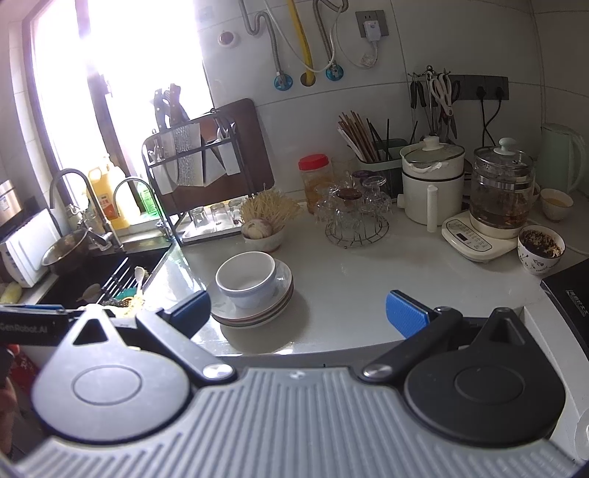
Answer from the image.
1. Of the two, pixel (150, 389) and pixel (163, 187), which one is farther back?
pixel (163, 187)
2. How far are pixel (150, 389) and pixel (219, 448) from each other, in centimetres? No need to be exact.
2 cm
3. How far from the camera would you say pixel (219, 448) is, in centimetres? No need to be exact.
3 cm
